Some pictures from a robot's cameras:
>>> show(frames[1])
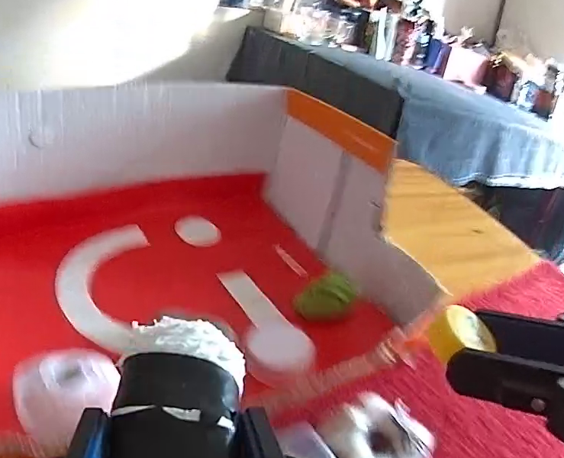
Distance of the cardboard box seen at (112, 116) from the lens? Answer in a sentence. The cardboard box seen at (112, 116) lies at roughly 32.2 cm from the camera.
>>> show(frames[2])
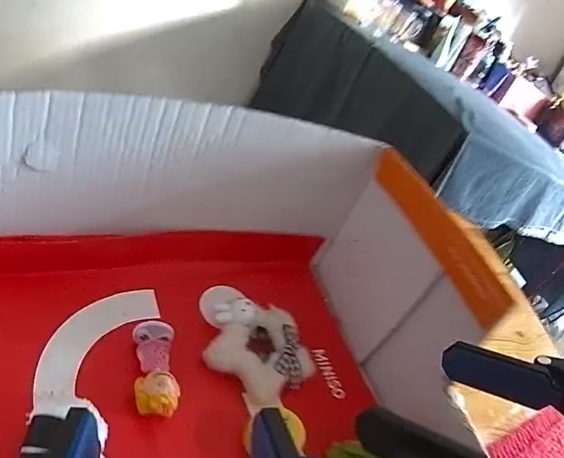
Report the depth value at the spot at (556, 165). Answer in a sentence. The spot at (556, 165) has a depth from the camera of 112.7 cm.
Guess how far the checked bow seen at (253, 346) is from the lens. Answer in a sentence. From where the picture was taken, the checked bow seen at (253, 346) is about 25.6 cm away.
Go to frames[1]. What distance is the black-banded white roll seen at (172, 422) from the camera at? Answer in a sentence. The black-banded white roll seen at (172, 422) appears at a camera distance of 10.1 cm.
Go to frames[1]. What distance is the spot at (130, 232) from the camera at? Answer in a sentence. The estimated depth of the spot at (130, 232) from the camera is 34.3 cm.
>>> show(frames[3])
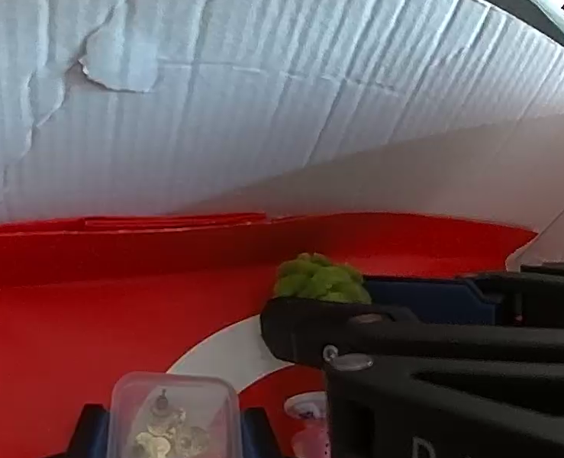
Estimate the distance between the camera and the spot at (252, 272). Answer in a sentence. Relative to the camera, the spot at (252, 272) sits at a depth of 15.9 cm.
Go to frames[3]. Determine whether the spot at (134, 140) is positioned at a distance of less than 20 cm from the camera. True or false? True
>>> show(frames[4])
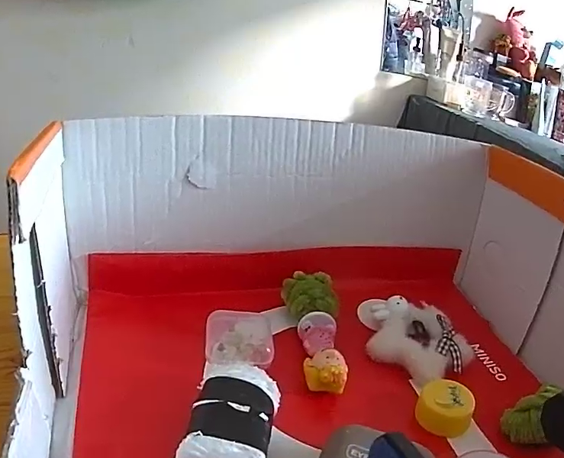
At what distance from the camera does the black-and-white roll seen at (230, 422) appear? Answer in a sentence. In camera coordinates, the black-and-white roll seen at (230, 422) has a depth of 16.1 cm.
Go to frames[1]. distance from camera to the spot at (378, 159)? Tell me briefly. The spot at (378, 159) is at a depth of 30.9 cm.
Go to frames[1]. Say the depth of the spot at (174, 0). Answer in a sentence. The distance between the lens and the spot at (174, 0) is 120.3 cm.
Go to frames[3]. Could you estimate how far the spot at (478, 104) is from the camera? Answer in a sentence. Relative to the camera, the spot at (478, 104) sits at a depth of 13.4 cm.
